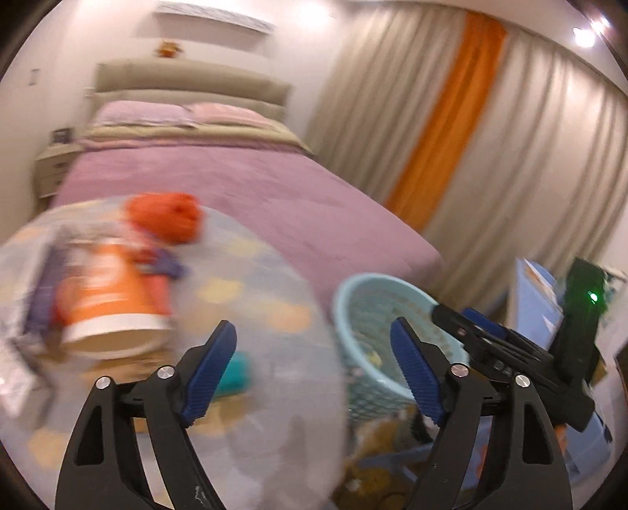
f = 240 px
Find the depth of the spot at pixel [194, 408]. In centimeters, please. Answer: approx. 6.4 centimeters
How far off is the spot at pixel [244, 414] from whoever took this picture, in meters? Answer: approx. 0.181 meters
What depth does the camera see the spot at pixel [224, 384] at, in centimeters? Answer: approx. 17.9 centimeters
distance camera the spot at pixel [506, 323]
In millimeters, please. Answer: approx. 592 millimeters
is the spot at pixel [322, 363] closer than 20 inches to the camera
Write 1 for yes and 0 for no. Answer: 1
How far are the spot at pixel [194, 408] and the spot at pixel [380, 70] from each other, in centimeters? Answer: approx. 251.4 centimeters
